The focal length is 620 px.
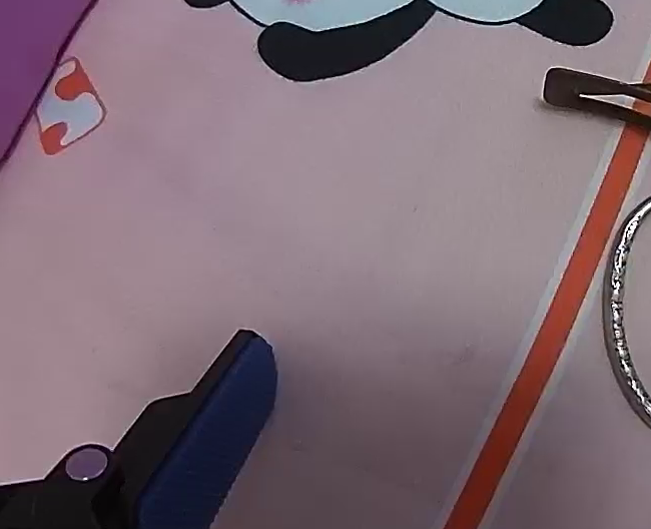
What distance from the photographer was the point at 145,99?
0.507 feet

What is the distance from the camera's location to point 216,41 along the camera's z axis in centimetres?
15.2

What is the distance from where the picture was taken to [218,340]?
131mm

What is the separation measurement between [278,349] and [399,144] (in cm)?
5.0

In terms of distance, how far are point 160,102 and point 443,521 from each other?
118 millimetres

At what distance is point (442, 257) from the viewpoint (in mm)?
122

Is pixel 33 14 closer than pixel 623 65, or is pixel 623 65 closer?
pixel 623 65

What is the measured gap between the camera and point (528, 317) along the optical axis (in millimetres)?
114

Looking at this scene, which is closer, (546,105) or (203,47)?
(546,105)

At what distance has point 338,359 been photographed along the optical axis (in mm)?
123

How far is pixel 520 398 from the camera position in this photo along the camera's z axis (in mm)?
111

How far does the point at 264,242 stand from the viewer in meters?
0.134

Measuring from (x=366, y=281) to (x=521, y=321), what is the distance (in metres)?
0.032

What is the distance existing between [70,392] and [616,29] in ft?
0.510

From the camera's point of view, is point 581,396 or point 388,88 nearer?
point 581,396

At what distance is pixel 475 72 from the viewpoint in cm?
12.9

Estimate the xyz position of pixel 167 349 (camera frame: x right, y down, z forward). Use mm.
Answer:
(-36, 19, 134)

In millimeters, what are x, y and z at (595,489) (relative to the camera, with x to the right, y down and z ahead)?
(48, 44, 103)

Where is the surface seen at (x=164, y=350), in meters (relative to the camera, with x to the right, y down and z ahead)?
(-0.037, 0.020, 0.135)

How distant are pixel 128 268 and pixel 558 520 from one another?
0.352 feet

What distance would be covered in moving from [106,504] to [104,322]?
0.228 feet
